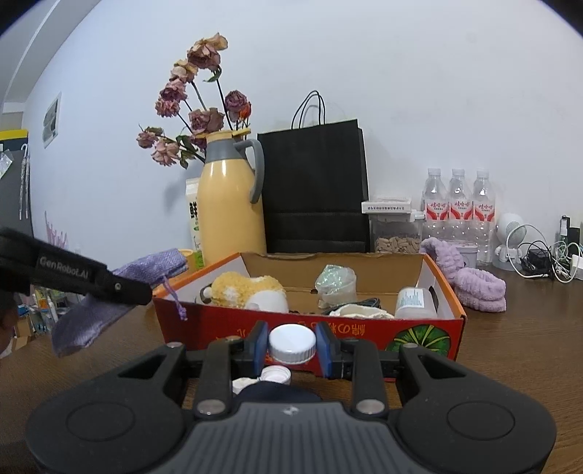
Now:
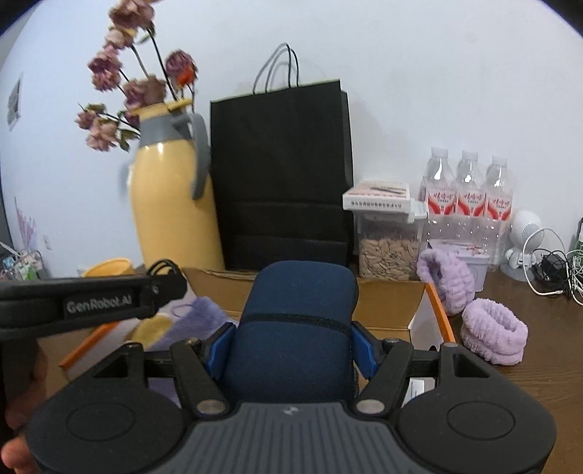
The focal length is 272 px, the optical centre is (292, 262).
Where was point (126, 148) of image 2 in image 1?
[185, 166]
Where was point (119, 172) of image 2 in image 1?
[165, 190]
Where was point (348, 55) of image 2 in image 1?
[362, 99]
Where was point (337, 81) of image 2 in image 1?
[355, 120]
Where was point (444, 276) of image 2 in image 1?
[438, 255]
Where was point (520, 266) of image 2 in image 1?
[508, 259]
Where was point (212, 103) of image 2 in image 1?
[259, 135]
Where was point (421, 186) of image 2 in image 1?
[421, 200]
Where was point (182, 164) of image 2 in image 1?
[242, 177]
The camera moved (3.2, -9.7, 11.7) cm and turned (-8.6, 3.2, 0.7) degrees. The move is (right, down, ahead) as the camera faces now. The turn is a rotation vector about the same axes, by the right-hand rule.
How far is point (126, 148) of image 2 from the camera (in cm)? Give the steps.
Same point in image 1: (185, 166)
Lens distortion: too large to triangulate
Depth by eye ≈ 44.6 cm
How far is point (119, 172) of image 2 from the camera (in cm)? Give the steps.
Same point in image 1: (165, 190)
Lens distortion: too large to triangulate
Depth by eye ≈ 69.2 cm
